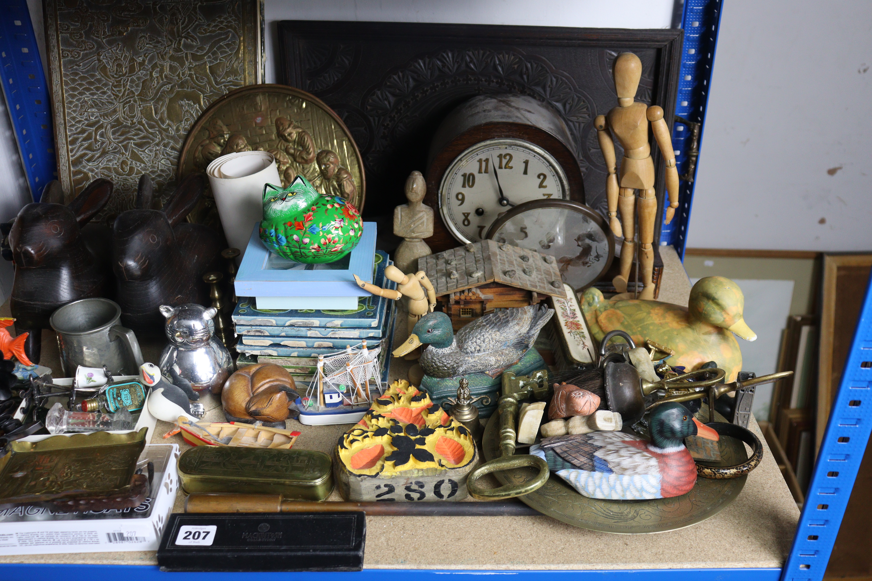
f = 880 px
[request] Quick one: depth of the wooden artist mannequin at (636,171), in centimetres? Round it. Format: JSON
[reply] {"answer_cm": 111}
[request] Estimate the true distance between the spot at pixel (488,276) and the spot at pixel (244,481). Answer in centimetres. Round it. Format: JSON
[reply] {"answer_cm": 38}
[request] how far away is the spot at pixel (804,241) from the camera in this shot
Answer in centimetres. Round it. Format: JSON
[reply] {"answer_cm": 166}
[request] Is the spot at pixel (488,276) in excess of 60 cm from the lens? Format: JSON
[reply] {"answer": true}
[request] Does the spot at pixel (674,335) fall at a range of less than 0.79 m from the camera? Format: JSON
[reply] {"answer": false}
